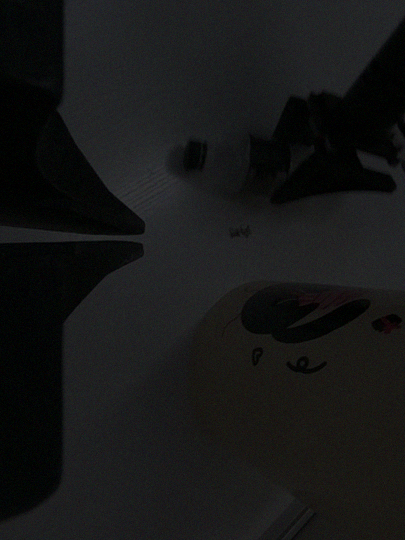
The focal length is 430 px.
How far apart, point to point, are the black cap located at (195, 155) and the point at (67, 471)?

The distance is about 32.9 centimeters.

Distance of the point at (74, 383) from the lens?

The point at (74, 383) sits about 39.9 centimeters away.

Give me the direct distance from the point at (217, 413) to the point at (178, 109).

31.2 centimeters or so.

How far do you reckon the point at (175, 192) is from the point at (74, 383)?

Roughly 21.5 centimeters in a straight line.

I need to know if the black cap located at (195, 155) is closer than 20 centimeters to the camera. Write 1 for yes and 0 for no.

0

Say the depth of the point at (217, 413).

The depth is 41.2 centimeters.

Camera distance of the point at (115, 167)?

It's about 41.4 centimeters away.

